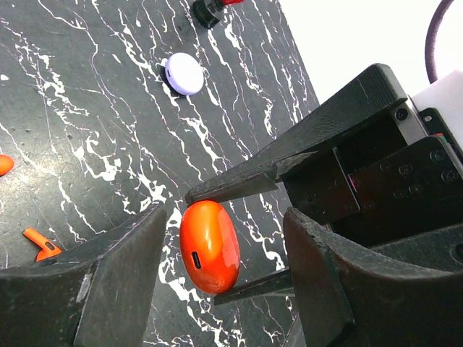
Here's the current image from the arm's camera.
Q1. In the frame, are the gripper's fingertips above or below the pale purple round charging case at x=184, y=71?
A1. below

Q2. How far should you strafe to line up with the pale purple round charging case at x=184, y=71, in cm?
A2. left by 4.8

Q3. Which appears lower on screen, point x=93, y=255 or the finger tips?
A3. point x=93, y=255

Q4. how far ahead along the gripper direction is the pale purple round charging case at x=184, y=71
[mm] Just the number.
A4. 214

